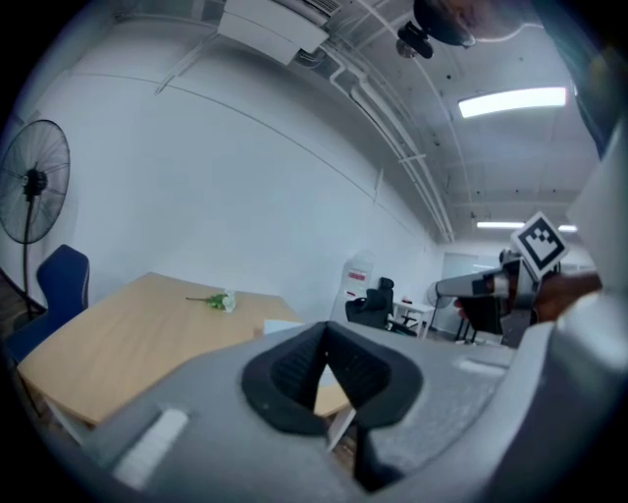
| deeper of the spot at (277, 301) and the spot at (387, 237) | The spot at (387, 237). |
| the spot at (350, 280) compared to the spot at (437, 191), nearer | The spot at (350, 280). |
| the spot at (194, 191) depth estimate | 78 cm. |
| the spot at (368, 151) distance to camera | 184 cm. |
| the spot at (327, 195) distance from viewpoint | 143 cm. |
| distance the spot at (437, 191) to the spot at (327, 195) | 204 cm. |
